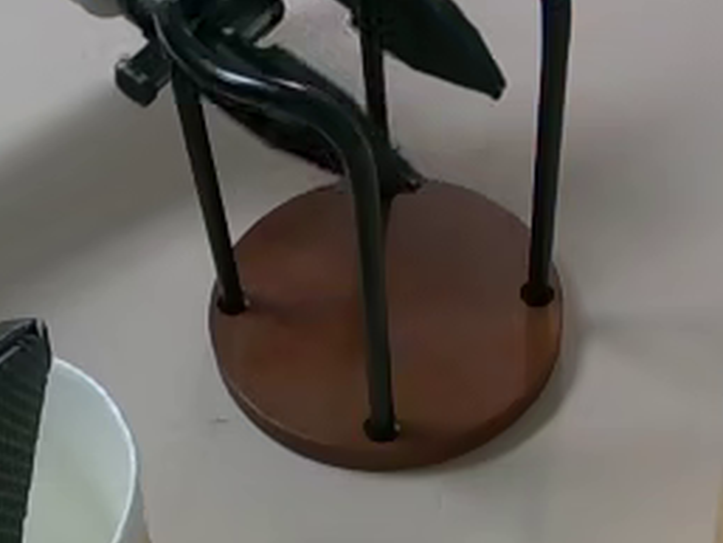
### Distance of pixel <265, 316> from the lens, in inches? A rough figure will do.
Roughly 13 inches

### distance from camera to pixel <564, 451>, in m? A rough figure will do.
Roughly 0.31 meters

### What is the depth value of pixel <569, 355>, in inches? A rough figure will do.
Roughly 13 inches

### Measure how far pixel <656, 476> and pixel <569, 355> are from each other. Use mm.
Roughly 44 millimeters

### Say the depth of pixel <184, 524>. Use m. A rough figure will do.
Roughly 0.29 meters

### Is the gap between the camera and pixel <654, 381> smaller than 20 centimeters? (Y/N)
N

